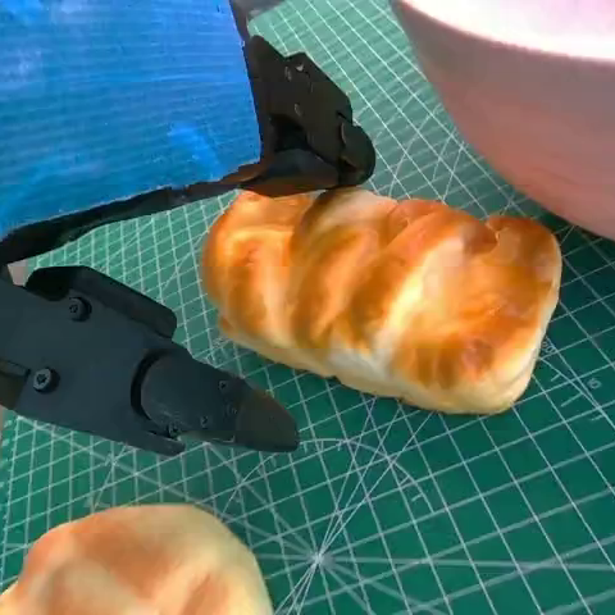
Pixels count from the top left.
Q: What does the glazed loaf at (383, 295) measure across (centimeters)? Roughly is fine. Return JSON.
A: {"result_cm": 6}
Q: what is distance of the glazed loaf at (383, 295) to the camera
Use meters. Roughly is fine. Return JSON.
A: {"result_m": 0.14}
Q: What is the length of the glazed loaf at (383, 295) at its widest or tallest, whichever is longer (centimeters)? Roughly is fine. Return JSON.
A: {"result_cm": 11}
